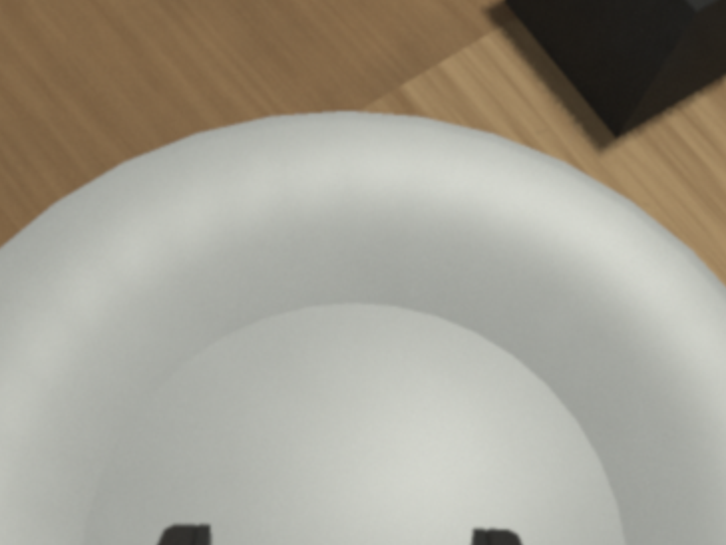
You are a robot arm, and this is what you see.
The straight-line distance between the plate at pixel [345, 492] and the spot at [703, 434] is 8.3 cm.
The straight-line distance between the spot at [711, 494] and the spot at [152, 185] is 14.7 cm.
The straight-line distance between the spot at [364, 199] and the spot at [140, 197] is 5.3 cm.
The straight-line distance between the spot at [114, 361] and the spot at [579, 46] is 14.3 cm.
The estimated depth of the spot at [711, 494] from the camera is 19.5 cm.
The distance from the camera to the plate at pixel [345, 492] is 19.7 cm.
